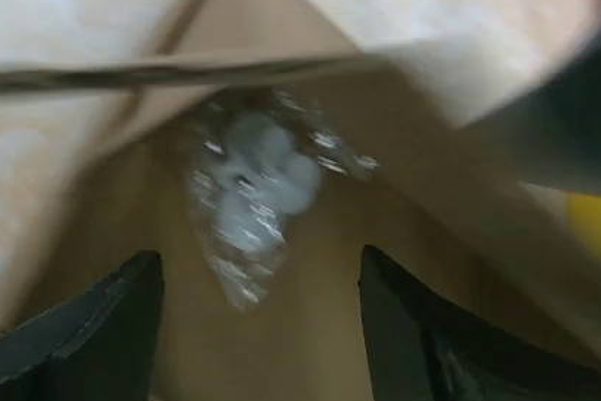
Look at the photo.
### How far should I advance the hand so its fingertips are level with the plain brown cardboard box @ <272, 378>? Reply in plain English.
To be level with the plain brown cardboard box @ <272, 378>, the gripper must still advance 2.5 centimeters.

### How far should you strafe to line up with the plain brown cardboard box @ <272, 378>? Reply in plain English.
The sideways correction needed to align the end effector with the plain brown cardboard box @ <272, 378> is 0.7 centimeters right.

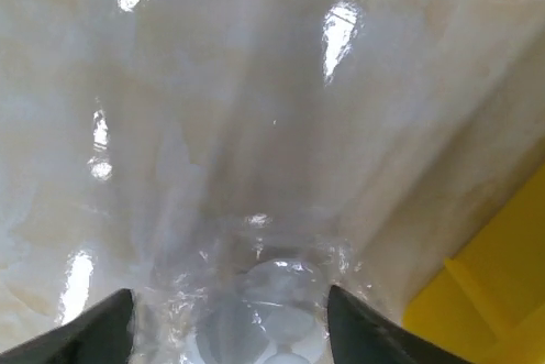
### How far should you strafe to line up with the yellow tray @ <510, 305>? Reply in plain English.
The sideways correction needed to align the end effector with the yellow tray @ <510, 305> is 8.5 centimeters right.

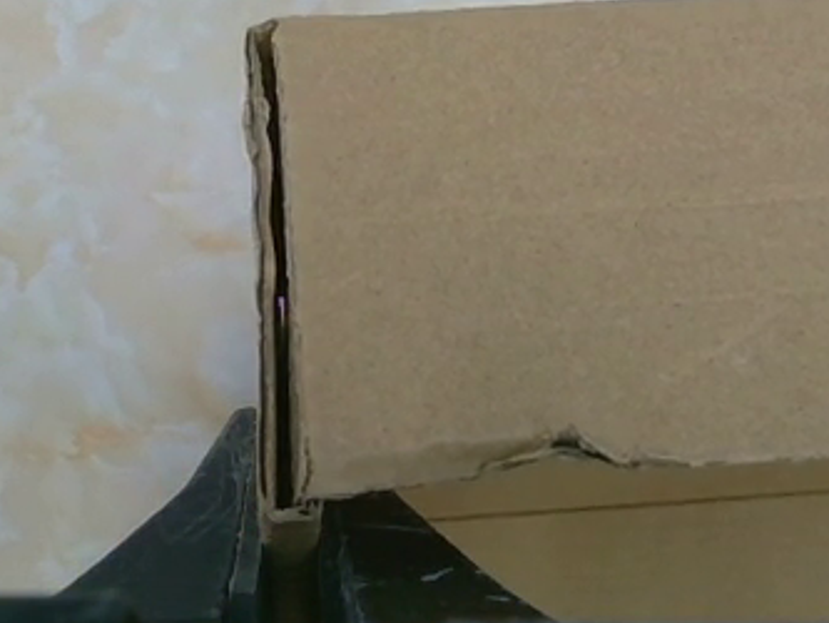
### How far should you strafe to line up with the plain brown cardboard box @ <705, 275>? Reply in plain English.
The sideways correction needed to align the end effector with the plain brown cardboard box @ <705, 275> is 4.0 centimeters right.

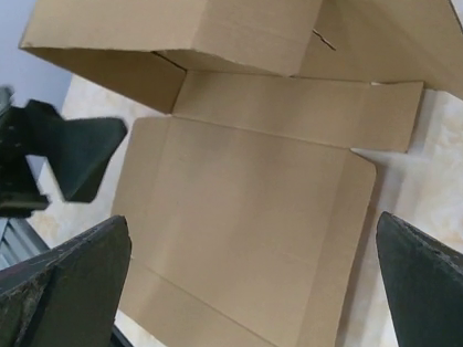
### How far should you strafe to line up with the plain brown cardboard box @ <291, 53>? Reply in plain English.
The sideways correction needed to align the end effector with the plain brown cardboard box @ <291, 53> is 1.8 centimeters right.

